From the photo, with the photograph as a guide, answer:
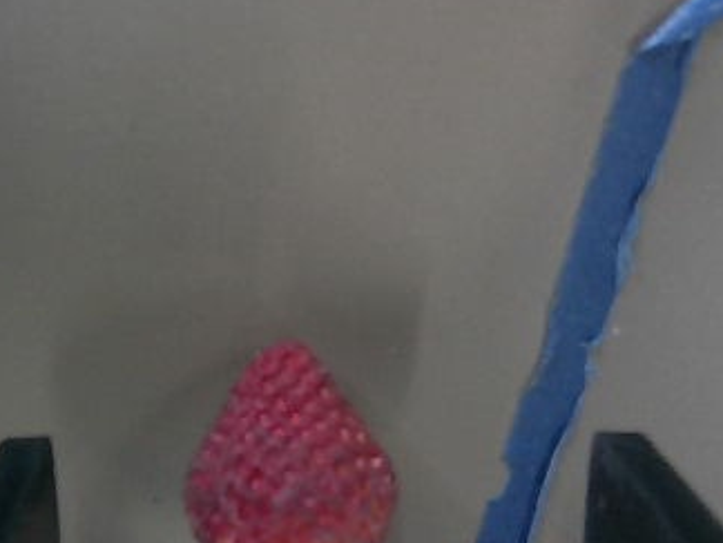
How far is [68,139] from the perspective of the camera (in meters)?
0.150

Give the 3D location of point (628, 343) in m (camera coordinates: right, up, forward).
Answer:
(0.042, -0.011, 0.171)

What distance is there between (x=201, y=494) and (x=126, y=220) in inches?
1.66

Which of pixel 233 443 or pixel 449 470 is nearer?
pixel 233 443

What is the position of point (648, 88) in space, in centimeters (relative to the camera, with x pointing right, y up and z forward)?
(4.2, 2.7, 15.7)

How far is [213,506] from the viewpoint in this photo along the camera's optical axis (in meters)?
0.148

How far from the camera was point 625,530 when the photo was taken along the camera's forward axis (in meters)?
0.141

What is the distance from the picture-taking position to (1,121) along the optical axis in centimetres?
14.7

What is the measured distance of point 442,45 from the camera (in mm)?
152

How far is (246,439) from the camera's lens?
14.9 centimetres

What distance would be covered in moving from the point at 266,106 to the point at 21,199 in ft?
0.129

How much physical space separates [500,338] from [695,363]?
0.032 meters

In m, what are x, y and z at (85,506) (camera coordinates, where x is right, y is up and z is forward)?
(-0.046, -0.039, 0.171)

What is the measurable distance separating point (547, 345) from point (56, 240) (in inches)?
3.09

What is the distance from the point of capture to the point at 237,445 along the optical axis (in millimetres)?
149

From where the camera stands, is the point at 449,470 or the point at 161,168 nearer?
the point at 161,168

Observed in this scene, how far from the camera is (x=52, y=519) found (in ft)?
0.472

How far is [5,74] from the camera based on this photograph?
14.5 cm

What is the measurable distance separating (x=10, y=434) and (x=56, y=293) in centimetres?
2.6

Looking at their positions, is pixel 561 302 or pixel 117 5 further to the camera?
pixel 561 302

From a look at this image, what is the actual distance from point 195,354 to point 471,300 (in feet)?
0.145
